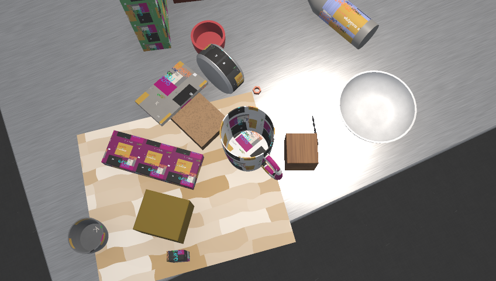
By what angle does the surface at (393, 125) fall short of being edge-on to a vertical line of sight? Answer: 60 degrees
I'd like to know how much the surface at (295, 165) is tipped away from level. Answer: 88 degrees
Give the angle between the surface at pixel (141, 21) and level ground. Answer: 90 degrees
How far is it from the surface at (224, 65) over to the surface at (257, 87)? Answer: 9 cm
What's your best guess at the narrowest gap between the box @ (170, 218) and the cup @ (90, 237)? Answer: 5 cm
